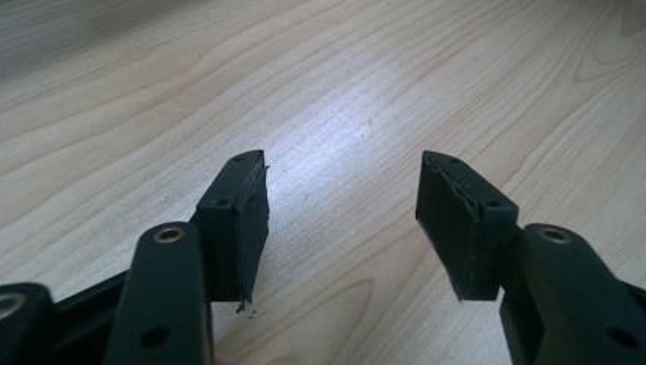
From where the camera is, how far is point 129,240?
4.72 inches

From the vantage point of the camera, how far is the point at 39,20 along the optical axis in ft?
0.481

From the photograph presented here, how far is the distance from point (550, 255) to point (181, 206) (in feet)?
0.384

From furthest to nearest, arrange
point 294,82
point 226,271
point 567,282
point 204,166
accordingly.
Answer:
point 294,82, point 204,166, point 226,271, point 567,282

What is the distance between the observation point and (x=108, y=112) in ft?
0.449

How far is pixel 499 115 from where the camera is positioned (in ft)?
0.582

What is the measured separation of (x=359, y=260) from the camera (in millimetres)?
133

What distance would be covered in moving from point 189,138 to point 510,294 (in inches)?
4.91

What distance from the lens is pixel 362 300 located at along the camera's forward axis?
0.417ft

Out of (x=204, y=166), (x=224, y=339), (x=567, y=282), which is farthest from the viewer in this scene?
(x=204, y=166)

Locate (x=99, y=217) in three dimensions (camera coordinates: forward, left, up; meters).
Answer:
(0.121, 0.081, -0.013)

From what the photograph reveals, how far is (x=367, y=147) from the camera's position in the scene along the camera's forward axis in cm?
15.4

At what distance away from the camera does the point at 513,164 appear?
0.166 m

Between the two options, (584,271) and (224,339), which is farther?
(224,339)

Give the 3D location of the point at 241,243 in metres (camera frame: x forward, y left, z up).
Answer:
(0.080, 0.019, -0.015)

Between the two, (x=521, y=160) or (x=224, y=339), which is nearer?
(x=224, y=339)

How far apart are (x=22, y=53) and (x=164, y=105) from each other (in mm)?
62

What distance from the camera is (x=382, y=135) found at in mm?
158

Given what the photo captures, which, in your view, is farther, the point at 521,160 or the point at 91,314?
the point at 521,160

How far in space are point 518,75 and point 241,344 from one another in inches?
7.83

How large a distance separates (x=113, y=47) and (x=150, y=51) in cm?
1.6

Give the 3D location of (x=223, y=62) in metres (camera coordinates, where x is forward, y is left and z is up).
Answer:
(0.157, 0.047, 0.056)

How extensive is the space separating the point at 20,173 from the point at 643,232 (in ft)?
0.899
